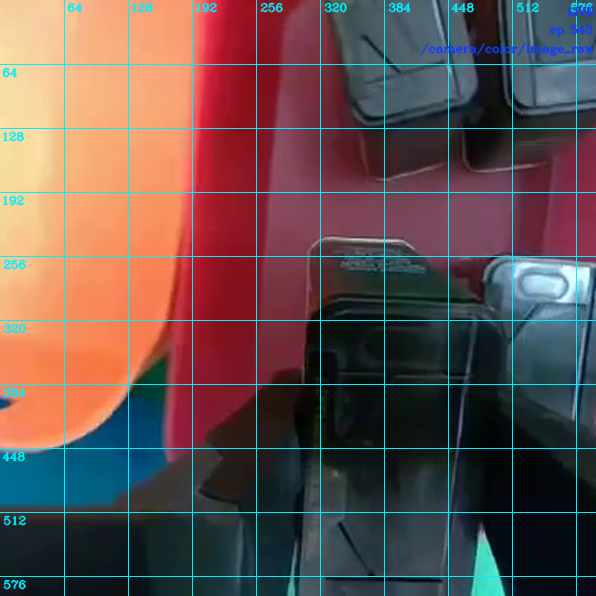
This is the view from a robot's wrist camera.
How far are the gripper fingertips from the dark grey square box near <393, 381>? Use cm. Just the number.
2.7
